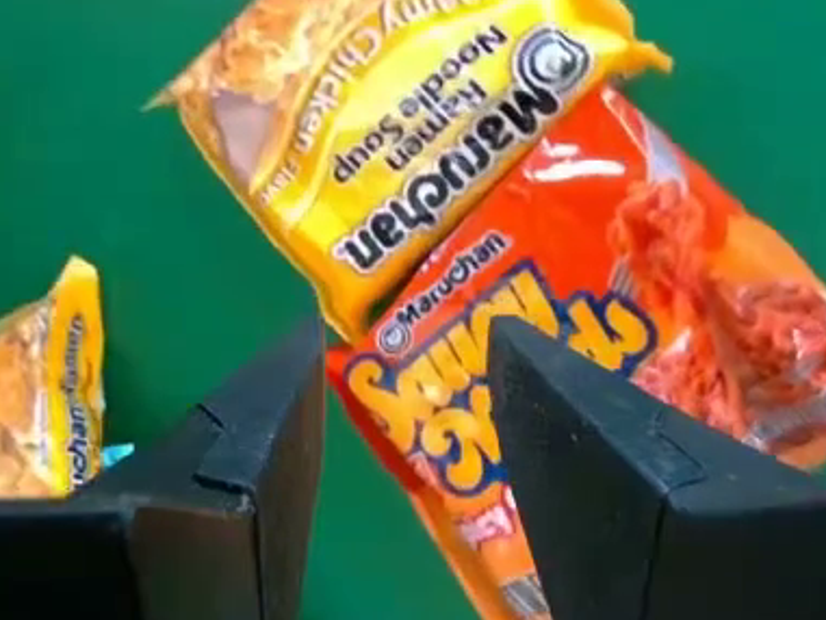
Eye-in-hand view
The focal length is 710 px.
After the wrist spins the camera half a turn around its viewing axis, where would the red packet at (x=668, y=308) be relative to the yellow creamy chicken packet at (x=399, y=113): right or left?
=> left
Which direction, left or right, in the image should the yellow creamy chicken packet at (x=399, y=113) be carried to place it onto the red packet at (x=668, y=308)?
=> right
